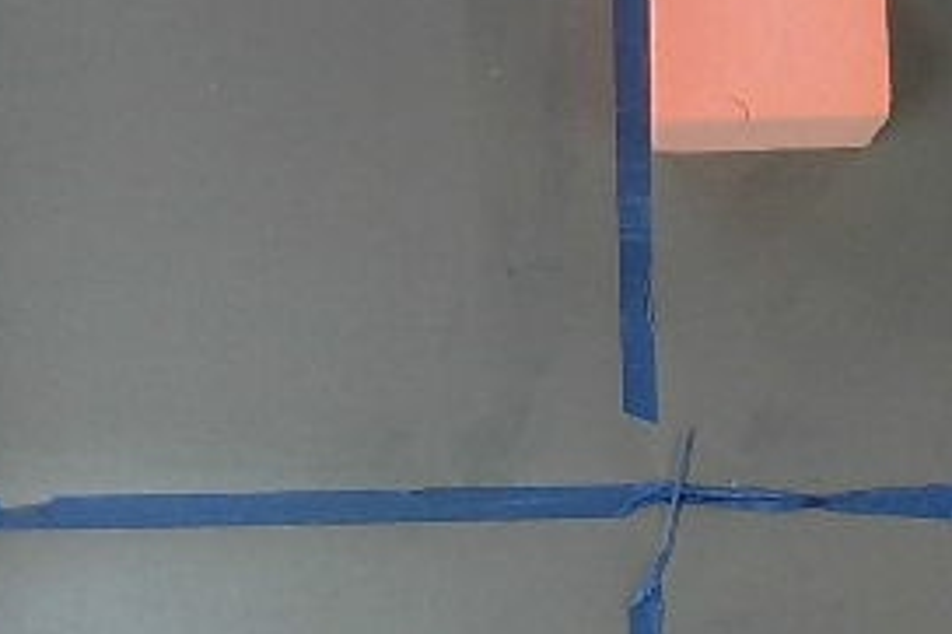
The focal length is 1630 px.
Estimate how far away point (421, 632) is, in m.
0.481
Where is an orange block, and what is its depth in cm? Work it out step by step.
Pixel: (771, 61)
Edge pixels: (652, 15), (887, 15)
Apparent size = 887 - 652 = 235 px
Real size ≈ 6.0 cm
Distance from the camera = focal length * real size / apparent size = 1630 * 6.0 / 235 = 41.6 cm
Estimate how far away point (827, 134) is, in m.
0.438
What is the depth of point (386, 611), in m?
0.480
